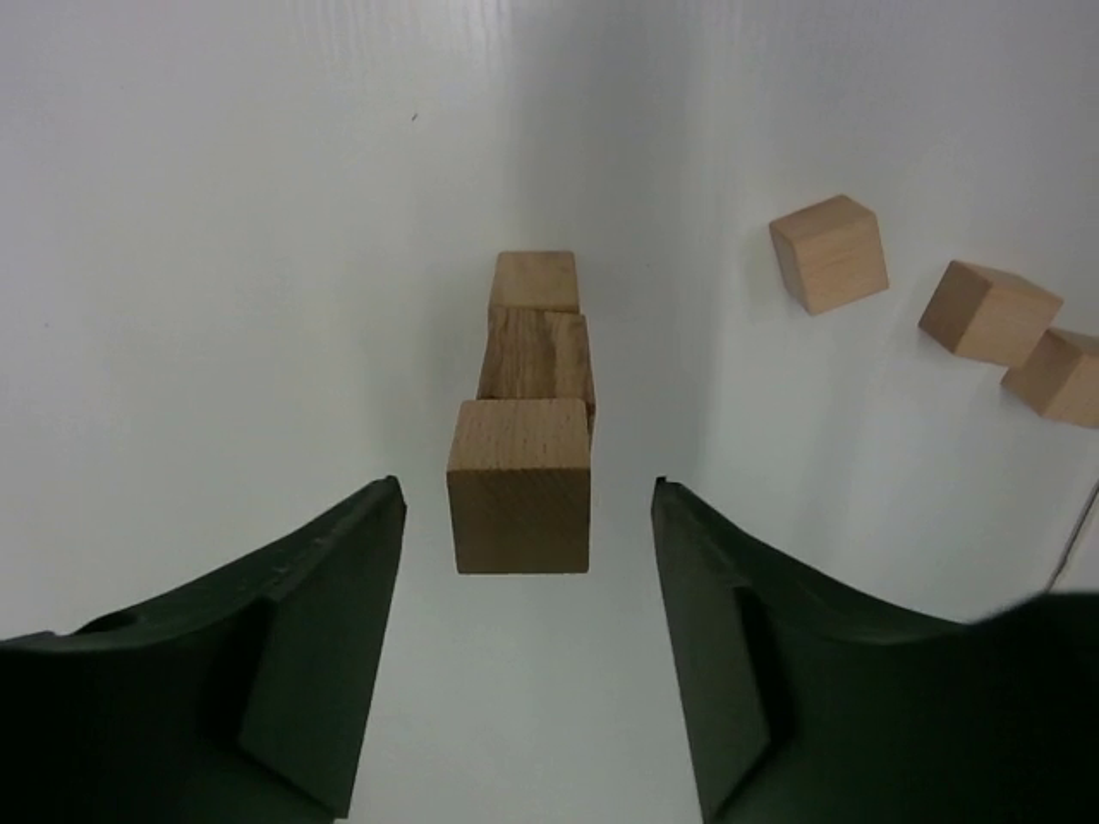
Input: Scanning the picture right to left like Arabic text, which would you reach first, the tan wood block at (x=521, y=455) or the small light tan wooden cube at (x=830, y=253)?
A) the small light tan wooden cube
B) the tan wood block
Output: A
Input: If someone at the camera is told to take the leftmost of the two, which do they pick, the tan wood block at (x=521, y=455) or the small light tan wooden cube at (x=830, y=253)?
A) the tan wood block
B) the small light tan wooden cube
Output: A
